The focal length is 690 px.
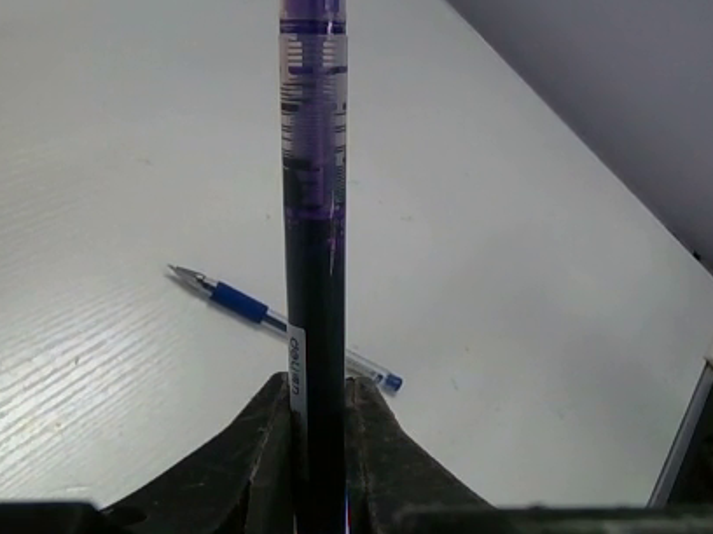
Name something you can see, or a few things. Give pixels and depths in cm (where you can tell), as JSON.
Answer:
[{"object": "blue pen", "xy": [276, 321]}, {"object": "purple pen", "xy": [315, 217], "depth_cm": 10.2}]

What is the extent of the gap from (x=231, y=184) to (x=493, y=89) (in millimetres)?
336

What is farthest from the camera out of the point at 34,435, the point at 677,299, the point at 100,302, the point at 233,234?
the point at 677,299

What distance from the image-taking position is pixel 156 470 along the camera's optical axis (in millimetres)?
282

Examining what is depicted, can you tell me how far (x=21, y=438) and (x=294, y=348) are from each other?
0.202 metres

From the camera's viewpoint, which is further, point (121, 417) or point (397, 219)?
point (397, 219)

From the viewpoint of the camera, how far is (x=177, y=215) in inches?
14.52

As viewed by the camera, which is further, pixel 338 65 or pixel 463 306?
pixel 463 306

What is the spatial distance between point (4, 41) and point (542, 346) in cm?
37.3

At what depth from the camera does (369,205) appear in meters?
0.456

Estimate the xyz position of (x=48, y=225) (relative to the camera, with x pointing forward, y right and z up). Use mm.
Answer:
(325, -147, 19)

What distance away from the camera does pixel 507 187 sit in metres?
0.556

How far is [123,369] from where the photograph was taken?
11.85 inches

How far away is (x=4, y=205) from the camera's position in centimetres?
32.0

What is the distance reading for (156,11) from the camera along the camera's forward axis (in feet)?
1.515

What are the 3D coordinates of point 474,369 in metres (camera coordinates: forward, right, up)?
(0.414, 0.072, -0.062)

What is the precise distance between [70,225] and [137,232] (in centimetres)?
3.2

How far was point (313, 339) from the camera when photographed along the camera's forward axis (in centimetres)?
10.9
